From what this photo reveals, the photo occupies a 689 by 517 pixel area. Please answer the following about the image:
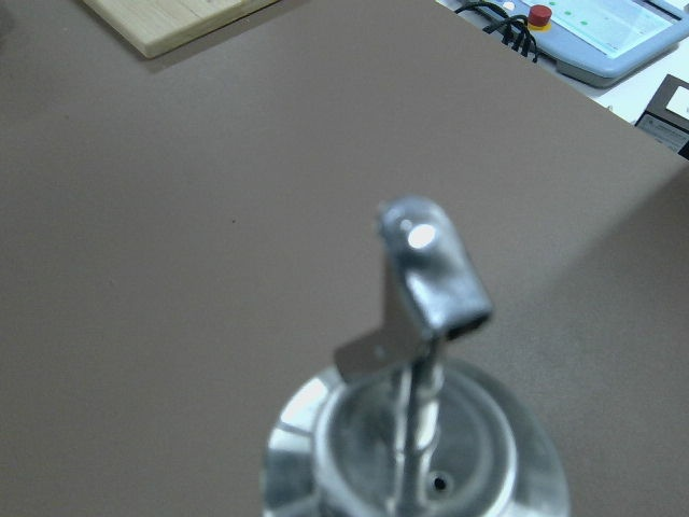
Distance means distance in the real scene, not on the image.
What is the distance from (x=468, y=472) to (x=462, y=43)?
1.460ft

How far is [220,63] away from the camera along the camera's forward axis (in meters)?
0.474

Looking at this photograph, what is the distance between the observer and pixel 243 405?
0.303 meters

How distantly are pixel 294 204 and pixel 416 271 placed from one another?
265 millimetres

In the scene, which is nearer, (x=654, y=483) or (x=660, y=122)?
(x=654, y=483)

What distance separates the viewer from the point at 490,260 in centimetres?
37.0

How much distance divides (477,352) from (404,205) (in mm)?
211

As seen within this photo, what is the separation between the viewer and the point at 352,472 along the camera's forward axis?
0.601 feet

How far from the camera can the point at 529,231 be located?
15.19 inches

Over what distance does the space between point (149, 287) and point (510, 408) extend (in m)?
0.244

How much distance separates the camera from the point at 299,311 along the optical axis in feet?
1.112

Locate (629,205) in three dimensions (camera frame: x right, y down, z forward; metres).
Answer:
(0.231, -0.042, 0.405)

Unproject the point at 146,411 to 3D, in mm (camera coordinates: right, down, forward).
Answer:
(-119, 93, 298)

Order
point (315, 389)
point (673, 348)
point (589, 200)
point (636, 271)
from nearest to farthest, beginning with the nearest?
point (315, 389) → point (673, 348) → point (636, 271) → point (589, 200)

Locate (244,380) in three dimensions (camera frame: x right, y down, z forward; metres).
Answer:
(-0.063, 0.077, 0.311)

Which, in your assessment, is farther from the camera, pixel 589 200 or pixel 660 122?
pixel 660 122

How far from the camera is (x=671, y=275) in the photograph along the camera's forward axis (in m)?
0.371

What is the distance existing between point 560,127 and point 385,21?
8.42 inches

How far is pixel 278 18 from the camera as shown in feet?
1.694

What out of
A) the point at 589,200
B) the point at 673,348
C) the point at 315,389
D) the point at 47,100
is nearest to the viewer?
the point at 315,389

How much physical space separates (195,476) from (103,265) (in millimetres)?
162

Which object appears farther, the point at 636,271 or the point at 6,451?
the point at 636,271

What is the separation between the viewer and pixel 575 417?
0.310m
